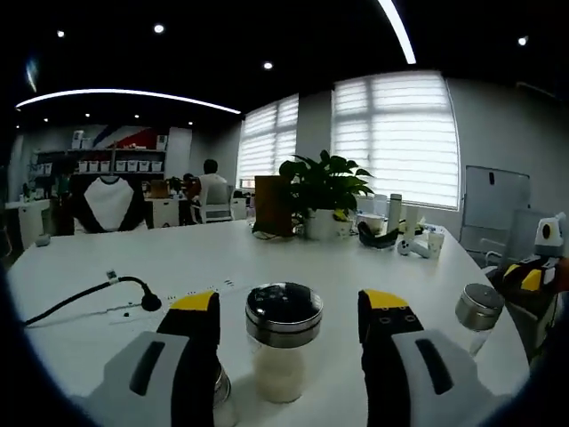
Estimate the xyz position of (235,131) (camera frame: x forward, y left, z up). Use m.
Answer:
(4.120, 1.359, 1.942)

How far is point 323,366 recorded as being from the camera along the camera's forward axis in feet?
0.522

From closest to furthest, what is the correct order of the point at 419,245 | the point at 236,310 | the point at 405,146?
the point at 236,310, the point at 419,245, the point at 405,146

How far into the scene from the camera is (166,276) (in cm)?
32.2

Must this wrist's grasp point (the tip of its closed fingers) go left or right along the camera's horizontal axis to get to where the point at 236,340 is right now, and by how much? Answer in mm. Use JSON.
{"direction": "left", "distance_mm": 68}

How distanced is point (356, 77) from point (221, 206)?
2.656 metres

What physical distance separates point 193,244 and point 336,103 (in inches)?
104.11

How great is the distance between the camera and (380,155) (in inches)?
78.91

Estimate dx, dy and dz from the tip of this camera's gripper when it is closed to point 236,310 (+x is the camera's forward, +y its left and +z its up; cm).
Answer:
(13.8, 8.5, -11.0)

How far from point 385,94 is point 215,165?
8.271 ft

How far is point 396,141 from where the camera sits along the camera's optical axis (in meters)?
1.857

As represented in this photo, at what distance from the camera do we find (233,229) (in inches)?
33.16

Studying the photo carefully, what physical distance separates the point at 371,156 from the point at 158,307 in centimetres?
238.6

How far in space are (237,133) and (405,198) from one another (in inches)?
149.29

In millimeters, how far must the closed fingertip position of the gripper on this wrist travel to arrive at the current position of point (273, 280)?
278

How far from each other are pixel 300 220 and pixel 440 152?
1.917m

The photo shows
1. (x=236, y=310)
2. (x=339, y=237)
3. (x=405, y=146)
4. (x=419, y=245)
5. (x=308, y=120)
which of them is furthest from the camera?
(x=308, y=120)

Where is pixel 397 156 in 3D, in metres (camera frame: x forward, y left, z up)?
(1.864, -1.255, 0.641)

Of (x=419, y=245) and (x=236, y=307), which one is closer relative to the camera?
(x=236, y=307)

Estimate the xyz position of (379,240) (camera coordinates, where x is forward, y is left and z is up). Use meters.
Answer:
(0.625, -0.324, -0.109)

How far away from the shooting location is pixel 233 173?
4143 mm

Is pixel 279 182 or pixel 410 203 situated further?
pixel 410 203

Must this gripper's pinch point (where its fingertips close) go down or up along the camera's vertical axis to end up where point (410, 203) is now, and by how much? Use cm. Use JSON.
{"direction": "up", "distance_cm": 13.6}

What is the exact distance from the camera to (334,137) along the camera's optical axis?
241.8 cm

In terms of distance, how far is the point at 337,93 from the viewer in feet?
7.582

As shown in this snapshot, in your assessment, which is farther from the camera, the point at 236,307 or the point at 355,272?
the point at 355,272

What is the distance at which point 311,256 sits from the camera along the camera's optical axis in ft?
1.808
